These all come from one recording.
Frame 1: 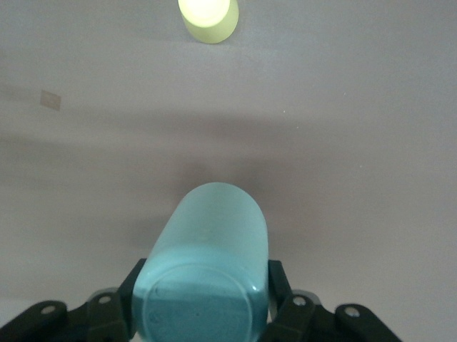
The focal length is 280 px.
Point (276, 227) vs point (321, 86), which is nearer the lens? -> Point (321, 86)
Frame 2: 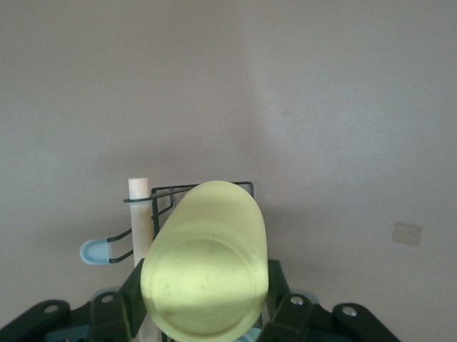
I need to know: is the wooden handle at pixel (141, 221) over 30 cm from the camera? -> No
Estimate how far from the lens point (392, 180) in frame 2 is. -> 32.2 cm
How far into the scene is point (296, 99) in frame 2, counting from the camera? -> 34.0 cm
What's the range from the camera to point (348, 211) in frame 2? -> 33.0 cm
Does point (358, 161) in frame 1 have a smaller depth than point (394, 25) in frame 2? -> No
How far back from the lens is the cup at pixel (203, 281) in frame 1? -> 11.0 cm
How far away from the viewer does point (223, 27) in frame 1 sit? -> 33.4 cm
